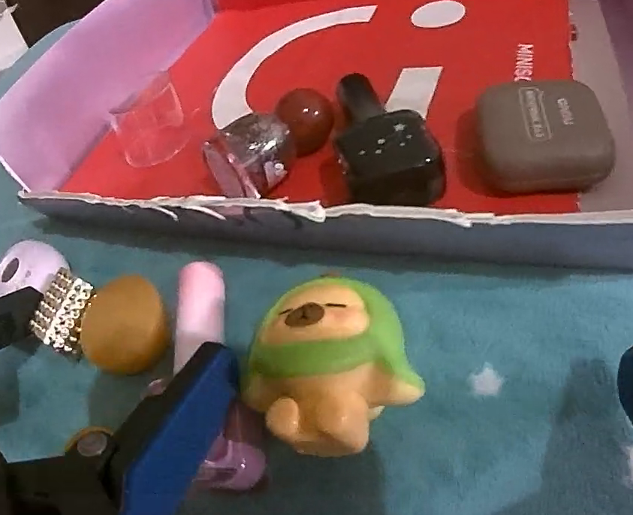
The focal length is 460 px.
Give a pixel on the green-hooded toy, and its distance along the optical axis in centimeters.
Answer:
(329,364), 10.2 centimeters

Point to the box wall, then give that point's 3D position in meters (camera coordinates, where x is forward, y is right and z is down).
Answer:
(426, 240), at (0.125, 0.031, -0.005)

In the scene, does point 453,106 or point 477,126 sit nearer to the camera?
point 477,126

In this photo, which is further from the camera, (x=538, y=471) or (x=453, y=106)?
(x=453, y=106)

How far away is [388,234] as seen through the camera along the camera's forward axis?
0.416 ft

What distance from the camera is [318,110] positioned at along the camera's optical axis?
178 millimetres

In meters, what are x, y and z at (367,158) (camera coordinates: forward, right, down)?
(0.152, 0.017, -0.033)

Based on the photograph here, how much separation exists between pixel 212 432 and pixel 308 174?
11.3 centimetres

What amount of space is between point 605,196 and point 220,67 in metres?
0.232

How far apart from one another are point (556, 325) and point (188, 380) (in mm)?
101

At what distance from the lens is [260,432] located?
0.419ft

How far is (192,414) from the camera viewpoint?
0.095 meters

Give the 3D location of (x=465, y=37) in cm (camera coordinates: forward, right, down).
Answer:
(21.2, 7.4, -11.5)

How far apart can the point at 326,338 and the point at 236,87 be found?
0.619 feet

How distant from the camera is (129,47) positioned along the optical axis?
26.8cm

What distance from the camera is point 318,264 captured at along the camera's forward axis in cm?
15.9

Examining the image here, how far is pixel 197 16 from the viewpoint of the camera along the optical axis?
1.039 ft

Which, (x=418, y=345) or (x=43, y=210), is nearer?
(x=418, y=345)

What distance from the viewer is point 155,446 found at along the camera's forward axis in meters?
0.079
